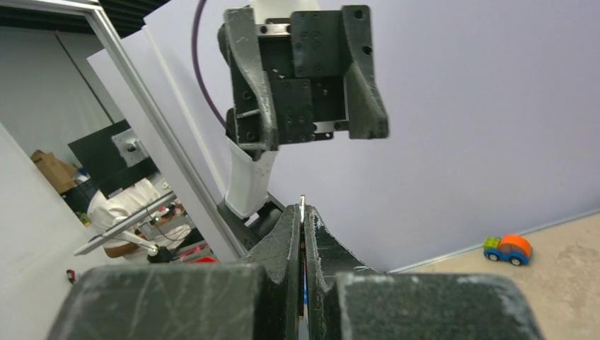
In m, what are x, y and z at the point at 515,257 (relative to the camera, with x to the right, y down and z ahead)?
(0.497, 0.197, 0.720)

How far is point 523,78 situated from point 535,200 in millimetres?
329

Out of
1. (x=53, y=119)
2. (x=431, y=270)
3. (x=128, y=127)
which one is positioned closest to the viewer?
(x=431, y=270)

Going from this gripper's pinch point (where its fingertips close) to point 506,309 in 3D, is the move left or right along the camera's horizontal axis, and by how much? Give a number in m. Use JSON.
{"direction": "right", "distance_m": 0.022}

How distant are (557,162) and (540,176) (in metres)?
0.049

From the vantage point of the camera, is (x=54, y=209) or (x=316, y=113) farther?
(x=54, y=209)

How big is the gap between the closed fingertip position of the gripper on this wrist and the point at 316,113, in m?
0.135

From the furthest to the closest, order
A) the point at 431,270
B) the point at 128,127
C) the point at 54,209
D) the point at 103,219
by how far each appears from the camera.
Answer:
the point at 54,209, the point at 103,219, the point at 128,127, the point at 431,270

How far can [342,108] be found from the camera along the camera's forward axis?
0.261 m

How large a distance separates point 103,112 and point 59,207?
1.525 meters

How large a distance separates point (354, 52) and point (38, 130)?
3517 millimetres

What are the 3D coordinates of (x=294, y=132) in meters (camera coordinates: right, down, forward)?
(-0.009, -0.034, 0.247)

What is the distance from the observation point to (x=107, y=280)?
0.106ft

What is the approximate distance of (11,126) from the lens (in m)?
2.530

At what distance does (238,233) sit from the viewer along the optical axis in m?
0.547

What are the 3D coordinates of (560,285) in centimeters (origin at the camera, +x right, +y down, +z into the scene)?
(53.3, 23.3, 63.4)

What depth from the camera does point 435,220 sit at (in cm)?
86.9

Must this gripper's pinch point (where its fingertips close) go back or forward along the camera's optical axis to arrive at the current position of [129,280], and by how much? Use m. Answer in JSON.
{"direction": "back", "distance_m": 0.116}

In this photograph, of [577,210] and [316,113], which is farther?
[577,210]

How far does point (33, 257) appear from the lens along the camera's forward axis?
85.43 inches

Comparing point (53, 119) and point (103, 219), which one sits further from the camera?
point (53, 119)

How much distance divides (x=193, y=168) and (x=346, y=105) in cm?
65.2

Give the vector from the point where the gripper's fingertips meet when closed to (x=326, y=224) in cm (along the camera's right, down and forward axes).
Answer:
(6.4, 12.4, 76.4)

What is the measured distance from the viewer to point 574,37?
66.2cm

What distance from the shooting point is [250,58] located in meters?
0.208

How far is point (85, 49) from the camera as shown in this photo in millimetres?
3683

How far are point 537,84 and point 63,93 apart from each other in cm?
395.8
